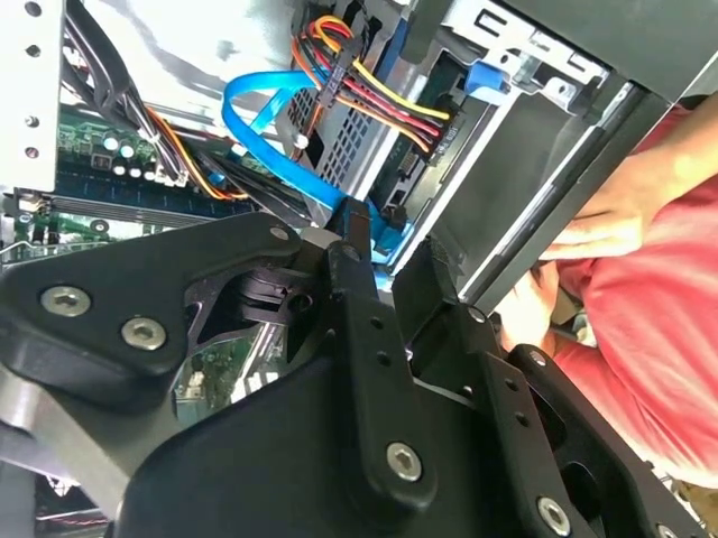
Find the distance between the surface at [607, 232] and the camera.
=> Estimated at 427 mm.
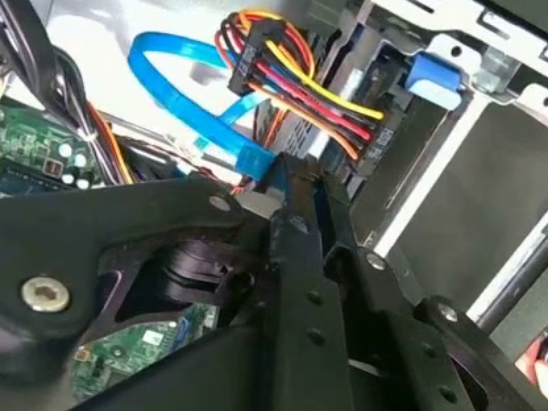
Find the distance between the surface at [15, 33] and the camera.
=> Estimated at 182 mm.
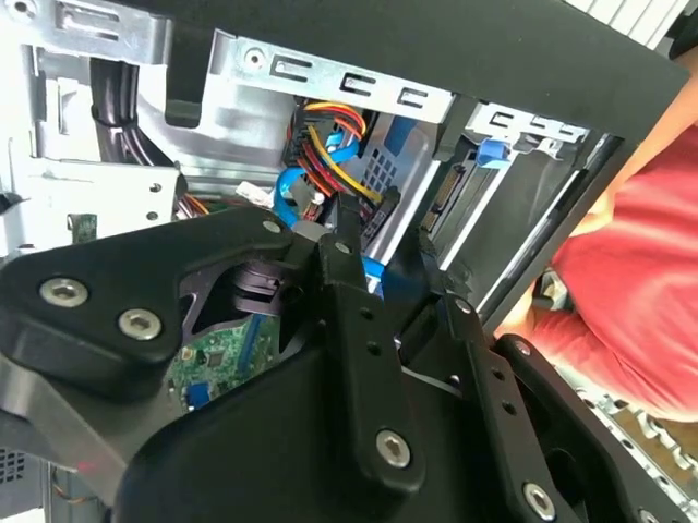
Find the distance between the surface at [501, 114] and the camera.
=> Estimated at 166 mm.
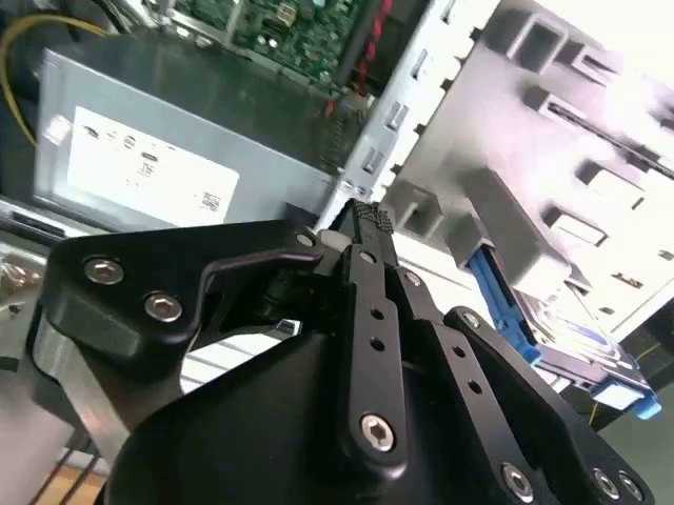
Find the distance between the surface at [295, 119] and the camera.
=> Estimated at 250 mm.
